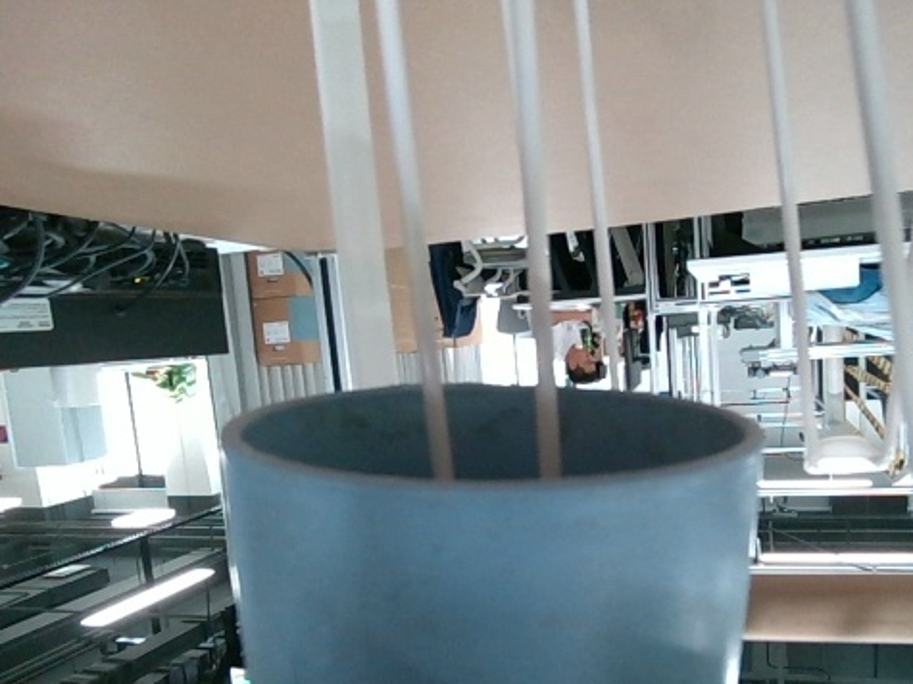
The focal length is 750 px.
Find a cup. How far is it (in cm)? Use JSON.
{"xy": [496, 652], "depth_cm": 8.1}
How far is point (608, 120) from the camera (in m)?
0.41
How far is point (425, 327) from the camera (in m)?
0.16
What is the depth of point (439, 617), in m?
0.08
